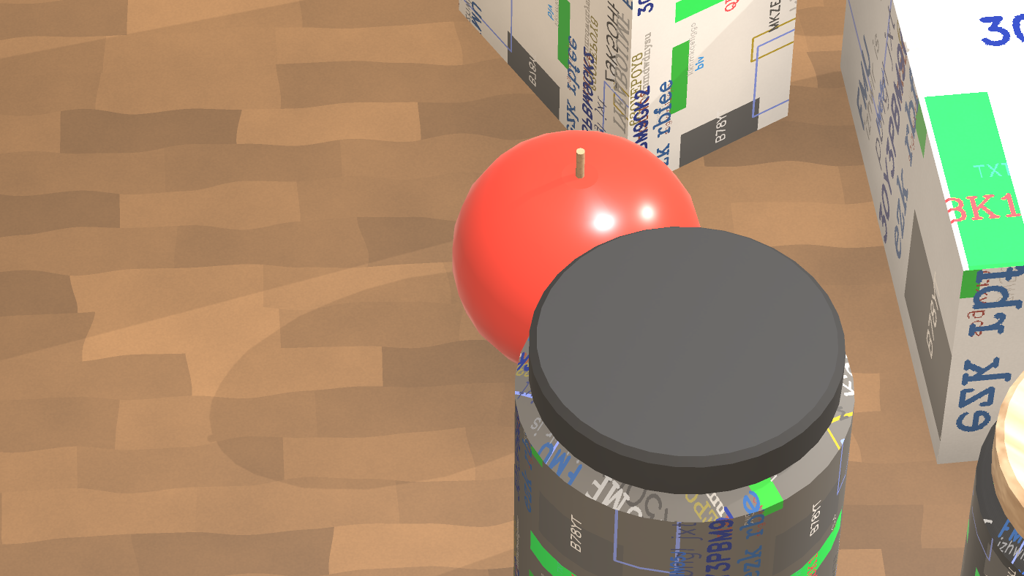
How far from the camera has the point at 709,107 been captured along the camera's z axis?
1230mm

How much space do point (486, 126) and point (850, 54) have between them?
11.7 cm

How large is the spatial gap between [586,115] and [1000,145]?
0.519 feet

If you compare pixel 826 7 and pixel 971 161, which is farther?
pixel 826 7

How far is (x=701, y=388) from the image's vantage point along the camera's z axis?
1.018m

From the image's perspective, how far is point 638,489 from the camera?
1016mm

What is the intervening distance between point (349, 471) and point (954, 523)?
0.580ft

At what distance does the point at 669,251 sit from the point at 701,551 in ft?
0.268

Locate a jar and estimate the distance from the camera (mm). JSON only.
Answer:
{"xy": [682, 414], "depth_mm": 1012}

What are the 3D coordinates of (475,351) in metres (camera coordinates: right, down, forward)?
(-0.011, 0.019, 1.193)

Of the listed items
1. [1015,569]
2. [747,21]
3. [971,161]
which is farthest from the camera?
[747,21]

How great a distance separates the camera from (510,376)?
46.72 inches

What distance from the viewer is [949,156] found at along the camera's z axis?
3.695 feet

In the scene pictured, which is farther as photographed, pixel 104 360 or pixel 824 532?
pixel 104 360

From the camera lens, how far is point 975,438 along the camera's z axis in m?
1.156

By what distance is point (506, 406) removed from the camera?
117.9 centimetres

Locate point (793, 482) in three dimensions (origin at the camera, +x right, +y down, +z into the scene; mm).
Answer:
(72, 50, 1021)

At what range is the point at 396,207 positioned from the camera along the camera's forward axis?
48.48 inches
